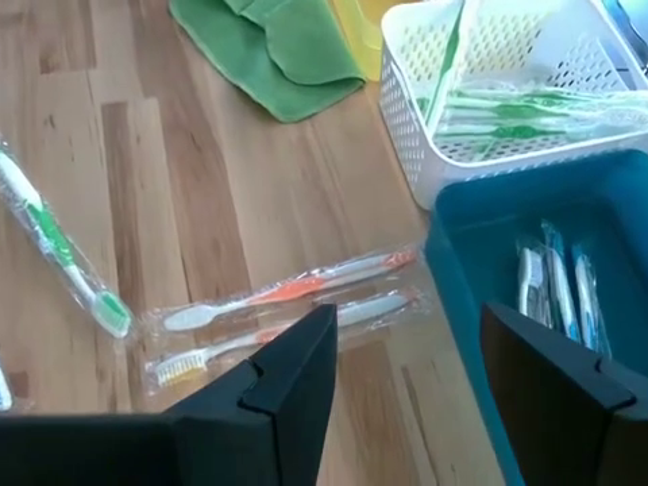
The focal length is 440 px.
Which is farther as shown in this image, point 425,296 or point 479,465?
point 425,296

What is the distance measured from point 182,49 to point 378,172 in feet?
0.695

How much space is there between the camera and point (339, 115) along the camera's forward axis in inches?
15.29

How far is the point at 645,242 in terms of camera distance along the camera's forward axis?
0.322 m

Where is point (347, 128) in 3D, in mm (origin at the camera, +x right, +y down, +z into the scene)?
(22, -100, 383)

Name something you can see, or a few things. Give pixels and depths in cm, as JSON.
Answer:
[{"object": "folded green cloth", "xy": [284, 49], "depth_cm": 40.1}]

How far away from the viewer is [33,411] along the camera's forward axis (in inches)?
11.41

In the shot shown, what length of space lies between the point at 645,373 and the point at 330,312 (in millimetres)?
325

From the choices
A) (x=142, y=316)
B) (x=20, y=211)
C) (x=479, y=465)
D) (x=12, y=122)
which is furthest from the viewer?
(x=12, y=122)

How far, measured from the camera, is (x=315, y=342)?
0.082m

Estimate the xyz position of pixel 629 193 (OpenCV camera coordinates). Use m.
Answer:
(0.247, -0.040, 0.326)

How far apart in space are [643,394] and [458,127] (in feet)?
1.047

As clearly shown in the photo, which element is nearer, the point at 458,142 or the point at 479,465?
the point at 479,465

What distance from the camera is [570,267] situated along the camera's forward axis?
1.085 feet

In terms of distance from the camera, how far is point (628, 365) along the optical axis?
30.4 centimetres

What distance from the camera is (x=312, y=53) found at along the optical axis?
1.316ft

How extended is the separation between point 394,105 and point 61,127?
0.872ft

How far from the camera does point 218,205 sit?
1.147 feet
